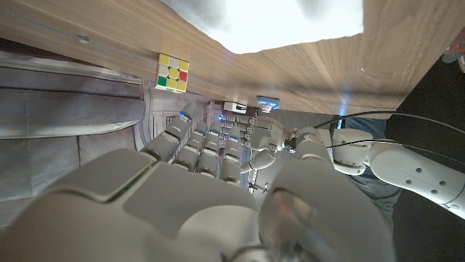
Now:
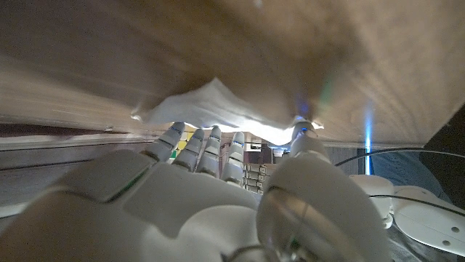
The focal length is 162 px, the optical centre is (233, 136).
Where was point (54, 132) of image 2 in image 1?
[6, 48]
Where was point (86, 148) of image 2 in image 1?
[51, 76]
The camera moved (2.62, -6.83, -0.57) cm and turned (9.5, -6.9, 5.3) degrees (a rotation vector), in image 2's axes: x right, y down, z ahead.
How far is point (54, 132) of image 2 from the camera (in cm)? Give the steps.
In image 1: (6, 48)
Lens distortion: small, but non-square pixels can throw off triangulation
Depth by eye: about 51.0 cm
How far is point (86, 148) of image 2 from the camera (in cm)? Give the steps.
In image 1: (51, 76)
Lens distortion: small, but non-square pixels can throw off triangulation
Depth by eye: about 55.6 cm
